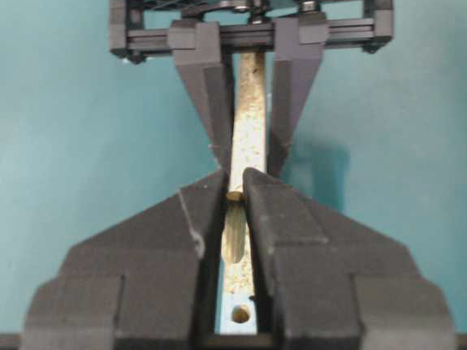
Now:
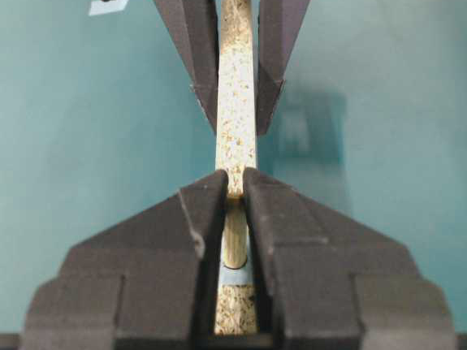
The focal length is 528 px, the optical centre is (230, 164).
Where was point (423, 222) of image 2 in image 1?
hidden
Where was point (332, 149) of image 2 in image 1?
[335, 200]
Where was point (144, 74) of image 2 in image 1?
[167, 123]
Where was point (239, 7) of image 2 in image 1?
[254, 74]
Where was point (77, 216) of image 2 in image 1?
hidden
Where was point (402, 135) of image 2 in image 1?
[398, 188]
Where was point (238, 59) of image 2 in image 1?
[251, 126]
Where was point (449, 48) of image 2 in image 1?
[446, 103]
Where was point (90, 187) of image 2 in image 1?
hidden
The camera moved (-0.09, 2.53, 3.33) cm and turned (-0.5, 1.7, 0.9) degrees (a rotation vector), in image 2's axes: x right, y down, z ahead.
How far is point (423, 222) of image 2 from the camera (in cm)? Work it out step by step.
Same point in image 1: hidden, so can't triangulate
Depth ≈ 23.6 cm
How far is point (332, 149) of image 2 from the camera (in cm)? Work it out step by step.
Same point in image 1: (335, 200)
Lens distortion: small
With the camera's turn undone = (335, 200) rotated by (0.5, -1.7, -0.9) degrees = (319, 194)
Shift in y = 194 - 149 = 45 px
Pixels from centre = 194 - 164 = 30 px
Depth = (focal length * move down - pixels from centre * move ahead) / shift = (528 * 2.53 - 30 * 3.33) / 45 = (1335.84 - 99.9) / 45 = 1235.94 / 45 = 27.5 cm
